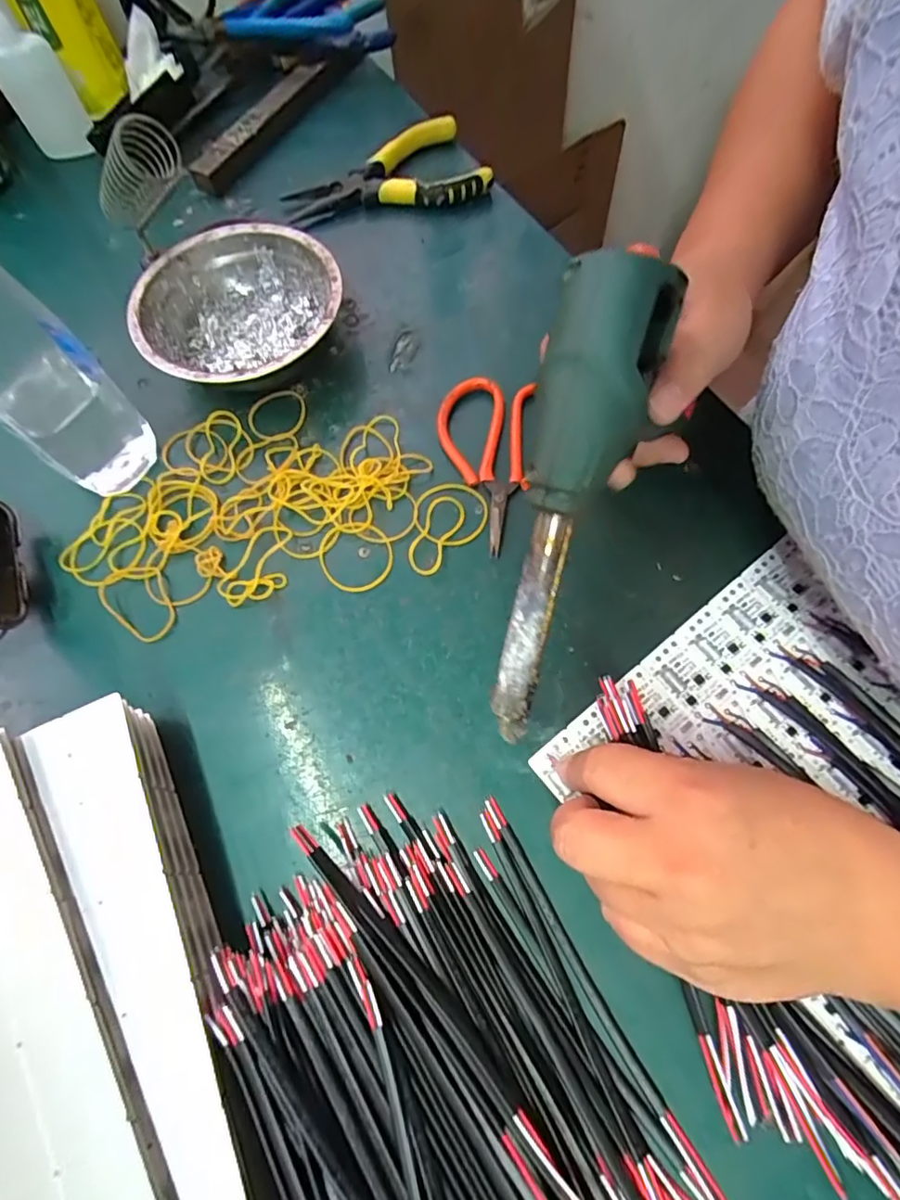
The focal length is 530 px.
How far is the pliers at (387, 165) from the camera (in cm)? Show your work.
Edges: (288, 219), (492, 169)
True size across the view ≈ 15.1 cm
Apparent size = √((492 - 288)² + (219 - 169)²) = 210 px
Depth = focal length · true size / apparent size = 530 · 15.1 / 210 = 38.1 cm
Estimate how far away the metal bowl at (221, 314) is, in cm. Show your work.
Edges: (127, 300), (342, 300)
True size across the view ≈ 13.6 cm
Apparent size = 342 - 127 = 215 px
Depth = focal length · true size / apparent size = 530 · 13.6 / 215 = 33.5 cm
